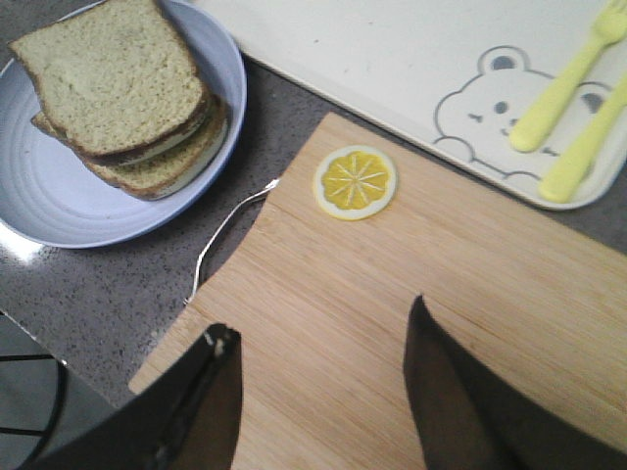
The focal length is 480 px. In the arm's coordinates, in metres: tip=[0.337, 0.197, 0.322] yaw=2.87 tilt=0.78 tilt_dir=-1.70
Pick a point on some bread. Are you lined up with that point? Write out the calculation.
Bread: pixel (122, 93)
Going straight down, the gripper lands at: (367, 403)
Gap right in the picture ≈ -0.156 m
Gap up in the picture ≈ 0.205 m
Picture right, in the arm's axes = (cos(yaw), sin(yaw)) = (cos(2.87), sin(2.87)) = (-0.963, 0.268)
Picture up, in the arm's axes = (-sin(yaw), cos(yaw)) = (-0.268, -0.963)
Move = gap right · picture right + gap up · picture up = -0.156 · (-0.963, 0.268) + 0.205 · (-0.268, -0.963) = (0.095, -0.239) m
Target = tip + move = (0.337, 0.197) + (0.095, -0.239) = (0.432, -0.042) m
Distance to move = √(0.095² + (-0.239)²) = 0.257 m
Lined up (within 0.02 m)? 0.257 ≥ 0.02, so no
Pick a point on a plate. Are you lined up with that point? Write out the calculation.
Plate: pixel (55, 203)
Going straight down, the gripper lands at: (367, 403)
Gap right in the picture ≈ -0.238 m
Gap up in the picture ≈ 0.155 m
Picture right, in the arm's axes = (cos(yaw), sin(yaw)) = (cos(2.87), sin(2.87)) = (-0.963, 0.268)
Picture up, in the arm's axes = (-sin(yaw), cos(yaw)) = (-0.268, -0.963)
Move = gap right · picture right + gap up · picture up = -0.238 · (-0.963, 0.268) + 0.155 · (-0.268, -0.963) = (0.188, -0.213) m
Target = tip + move = (0.337, 0.197) + (0.188, -0.213) = (0.525, -0.016) m
Distance to move = √(0.188² + (-0.213)²) = 0.284 m
Lined up (within 0.02 m)? 0.284 ≥ 0.02, so no
